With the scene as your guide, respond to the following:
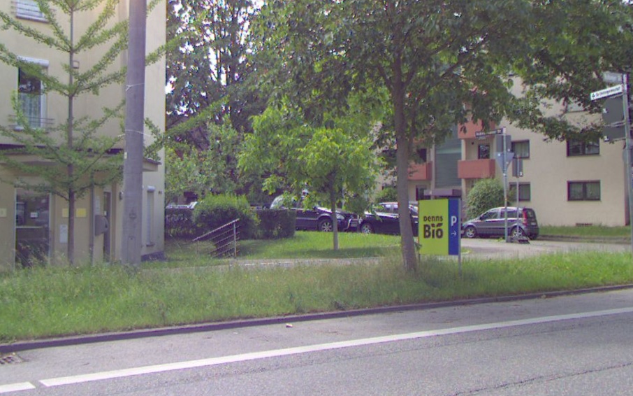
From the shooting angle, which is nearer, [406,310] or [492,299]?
[406,310]

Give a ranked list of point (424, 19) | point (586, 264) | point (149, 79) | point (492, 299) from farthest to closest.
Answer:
point (149, 79), point (586, 264), point (492, 299), point (424, 19)

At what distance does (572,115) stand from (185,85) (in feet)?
80.1

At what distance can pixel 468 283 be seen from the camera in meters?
12.1

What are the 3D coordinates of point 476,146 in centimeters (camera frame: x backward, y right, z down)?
(-5239, 1127, -358)

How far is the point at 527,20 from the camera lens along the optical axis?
11082mm

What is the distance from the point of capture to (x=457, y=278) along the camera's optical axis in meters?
12.2

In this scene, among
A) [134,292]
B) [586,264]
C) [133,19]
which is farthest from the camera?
[586,264]

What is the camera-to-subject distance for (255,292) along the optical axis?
393 inches

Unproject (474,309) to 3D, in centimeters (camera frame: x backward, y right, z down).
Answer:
(-1040, 218, 152)

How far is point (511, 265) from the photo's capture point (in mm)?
14144

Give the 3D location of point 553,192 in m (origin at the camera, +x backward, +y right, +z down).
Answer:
(-47.35, 14.79, -0.41)

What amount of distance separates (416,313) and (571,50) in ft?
21.0

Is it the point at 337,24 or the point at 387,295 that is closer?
the point at 337,24

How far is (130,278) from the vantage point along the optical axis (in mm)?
10179

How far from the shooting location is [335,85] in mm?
12049

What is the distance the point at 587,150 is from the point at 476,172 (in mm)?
7600

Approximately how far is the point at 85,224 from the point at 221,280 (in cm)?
980

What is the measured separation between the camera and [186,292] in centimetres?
957

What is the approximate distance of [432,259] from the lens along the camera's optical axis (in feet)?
45.0

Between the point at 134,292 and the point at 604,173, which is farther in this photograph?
the point at 604,173

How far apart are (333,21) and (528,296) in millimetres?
5507

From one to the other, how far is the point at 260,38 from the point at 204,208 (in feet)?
42.0
